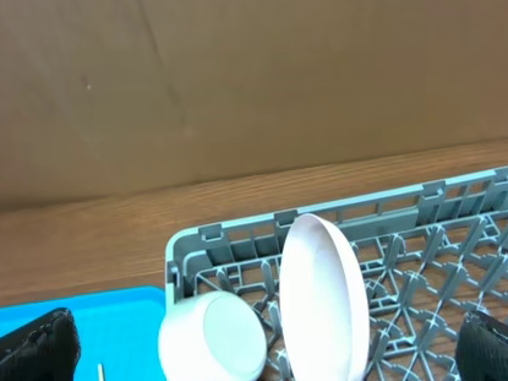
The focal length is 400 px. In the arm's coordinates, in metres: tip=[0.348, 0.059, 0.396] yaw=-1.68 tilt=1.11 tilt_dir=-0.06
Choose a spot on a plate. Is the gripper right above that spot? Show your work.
Plate: at (324, 310)
Spot straight below the gripper: below the image
Gap right in the image ≈ 0.026 m
Gap up in the image ≈ 0.126 m
Image right, in the arm's axes = (cos(yaw), sin(yaw)) = (cos(-1.68), sin(-1.68)) = (-0.109, -0.994)
Image up, in the arm's axes = (-sin(yaw), cos(yaw)) = (0.994, -0.109)
Move = gap right × image right + gap up × image up = 0.026 × (-0.109, -0.994) + 0.126 × (0.994, -0.109) = (0.122, -0.040) m
Target = tip + move = (0.348, 0.059) + (0.122, -0.040) = (0.470, 0.019) m
Distance to move = √(0.122² + (-0.040)²) = 0.128 m
Lined up (within 0.02 m)? 0.128 ≥ 0.02, so no
